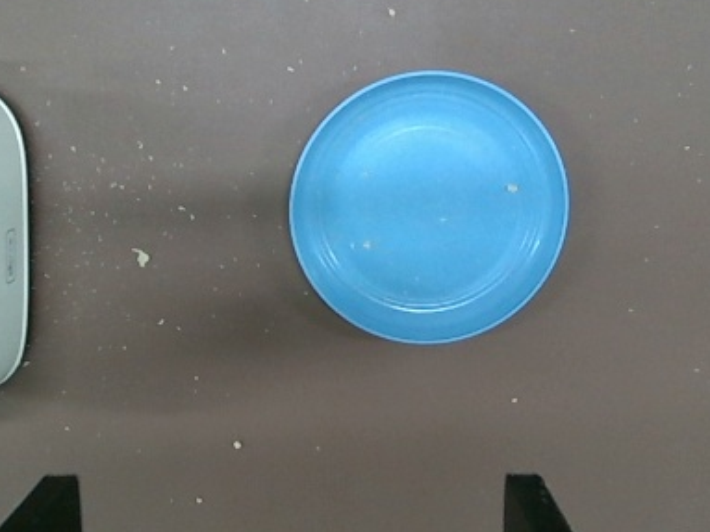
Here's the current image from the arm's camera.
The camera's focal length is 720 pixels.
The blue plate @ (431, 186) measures 7.8 in across.
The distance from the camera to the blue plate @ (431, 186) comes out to 20.6 in.
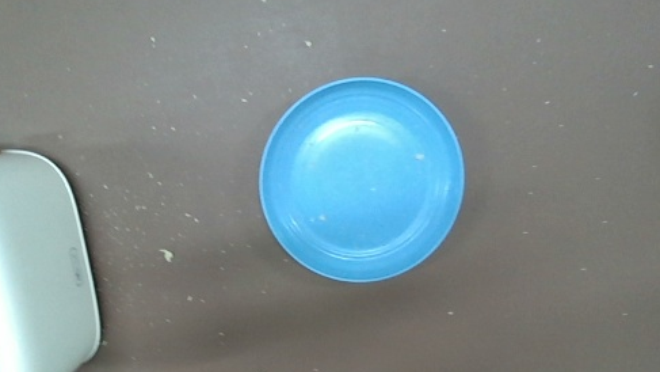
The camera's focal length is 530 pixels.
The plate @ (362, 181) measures 7.8 in across.
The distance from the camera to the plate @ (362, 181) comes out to 20.8 in.
